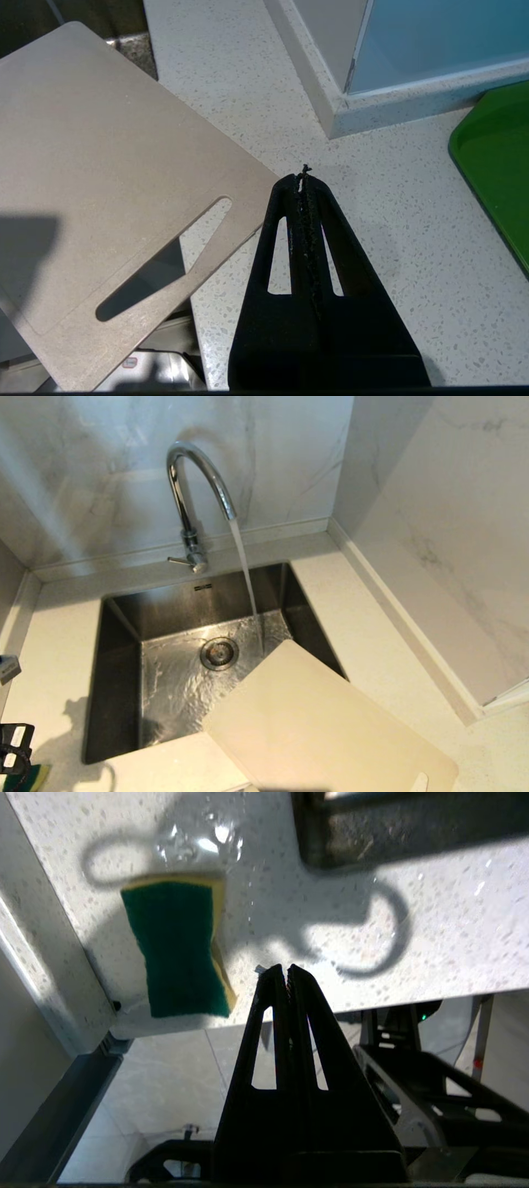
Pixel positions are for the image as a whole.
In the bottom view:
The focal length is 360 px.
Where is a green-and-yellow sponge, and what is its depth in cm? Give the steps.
Pixel: (180, 946)
Edge pixels: (171, 872), (185, 1014)
Size in the image = √((185 - 171)² + (1014 - 872)²) = 143 px
Physical size ≈ 9.7 cm
Depth = focal length · physical size / size in the image = 360 · 9.7 / 143 = 24.4 cm
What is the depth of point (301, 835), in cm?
21.3
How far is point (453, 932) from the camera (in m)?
0.23
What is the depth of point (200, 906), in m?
0.21
